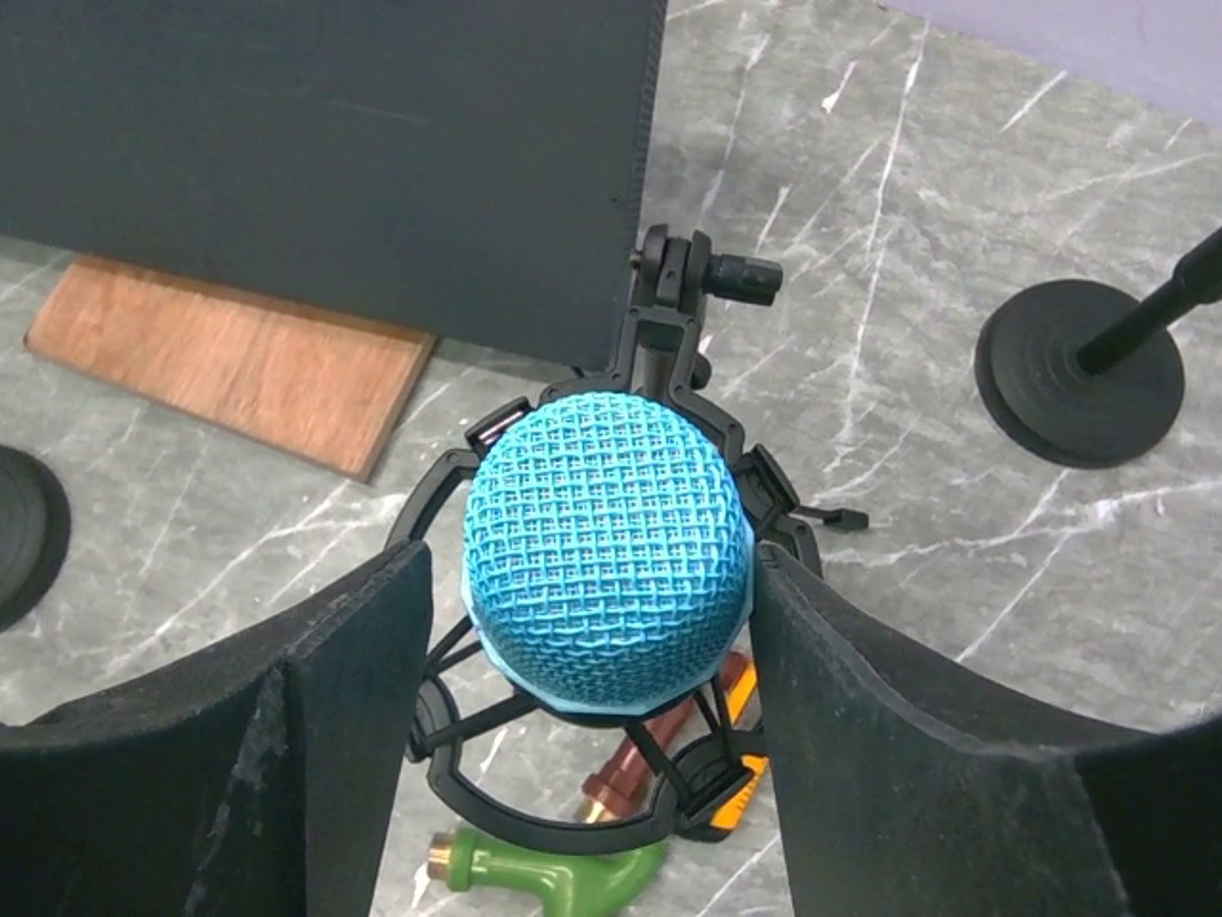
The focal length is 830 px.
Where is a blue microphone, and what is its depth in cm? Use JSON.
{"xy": [610, 533], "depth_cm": 11.6}
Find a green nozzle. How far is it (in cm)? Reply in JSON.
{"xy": [463, 868], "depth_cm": 37.1}
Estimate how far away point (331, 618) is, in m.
0.105
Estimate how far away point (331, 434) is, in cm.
44.6
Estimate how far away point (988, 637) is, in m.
0.421
